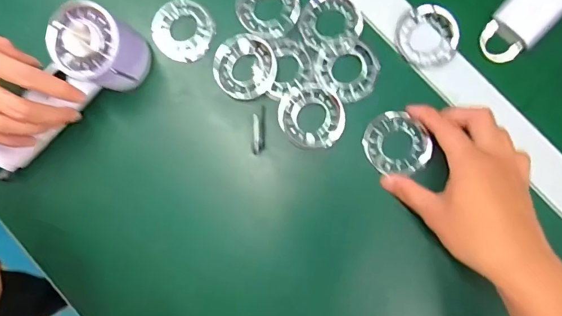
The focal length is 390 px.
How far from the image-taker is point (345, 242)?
435 millimetres

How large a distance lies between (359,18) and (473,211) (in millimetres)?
206

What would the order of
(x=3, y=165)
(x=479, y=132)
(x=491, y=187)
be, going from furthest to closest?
1. (x=3, y=165)
2. (x=479, y=132)
3. (x=491, y=187)

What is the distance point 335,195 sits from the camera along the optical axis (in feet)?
1.424

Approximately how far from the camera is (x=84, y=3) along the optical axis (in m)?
0.331

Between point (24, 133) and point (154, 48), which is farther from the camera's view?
point (154, 48)

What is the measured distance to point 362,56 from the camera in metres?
0.378

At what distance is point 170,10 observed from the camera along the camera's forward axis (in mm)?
400

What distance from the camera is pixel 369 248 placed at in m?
0.423

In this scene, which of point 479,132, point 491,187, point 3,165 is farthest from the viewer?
point 3,165

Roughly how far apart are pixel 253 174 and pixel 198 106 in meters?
0.096

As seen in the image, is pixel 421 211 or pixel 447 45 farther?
pixel 447 45

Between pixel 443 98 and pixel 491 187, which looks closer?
pixel 491 187

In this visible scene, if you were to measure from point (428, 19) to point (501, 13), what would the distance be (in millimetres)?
65

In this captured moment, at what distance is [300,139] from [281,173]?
2.93 inches

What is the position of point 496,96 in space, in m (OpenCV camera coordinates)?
(0.200, -0.056, 0.375)

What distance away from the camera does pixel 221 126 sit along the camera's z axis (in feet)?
1.401

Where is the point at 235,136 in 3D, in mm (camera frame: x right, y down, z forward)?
(-50, -23, 430)

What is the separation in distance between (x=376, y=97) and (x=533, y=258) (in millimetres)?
203

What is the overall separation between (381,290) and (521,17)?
298mm

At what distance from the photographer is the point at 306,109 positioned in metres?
0.379

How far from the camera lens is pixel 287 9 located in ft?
1.284

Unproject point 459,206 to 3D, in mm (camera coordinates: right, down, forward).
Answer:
(139, 39, 309)
